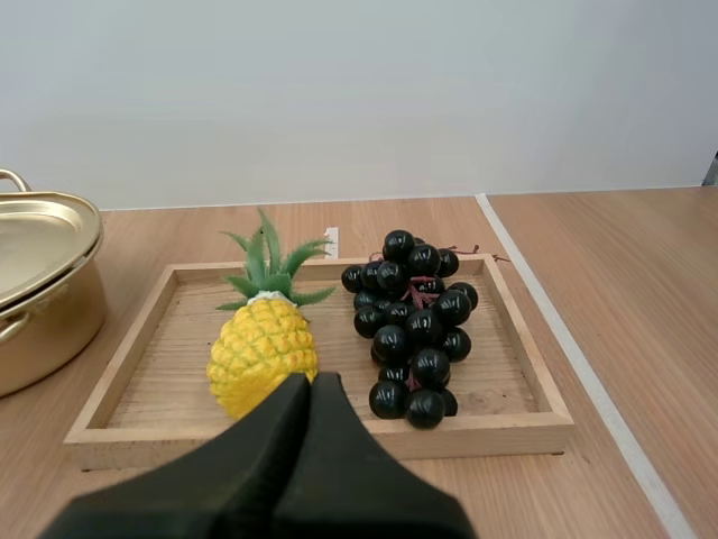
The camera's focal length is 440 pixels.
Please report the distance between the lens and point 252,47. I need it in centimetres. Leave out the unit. 38.7
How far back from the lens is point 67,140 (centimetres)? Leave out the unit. 42.9
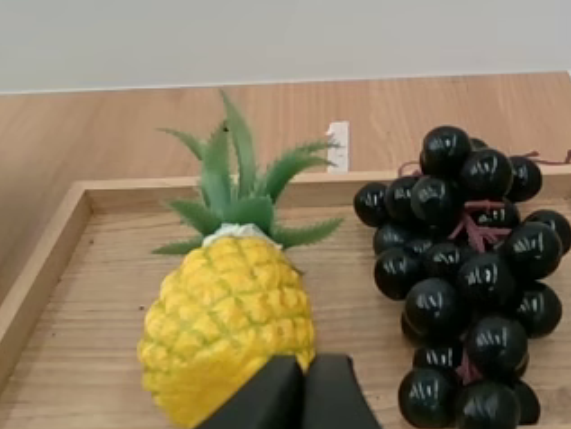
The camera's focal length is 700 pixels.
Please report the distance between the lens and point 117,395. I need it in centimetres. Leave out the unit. 27.2
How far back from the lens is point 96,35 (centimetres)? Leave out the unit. 47.6
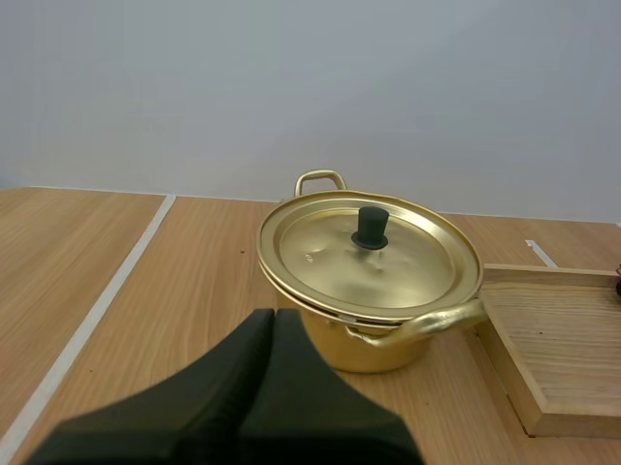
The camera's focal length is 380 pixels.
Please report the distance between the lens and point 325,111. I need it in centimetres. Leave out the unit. 43.2
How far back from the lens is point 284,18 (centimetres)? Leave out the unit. 37.9
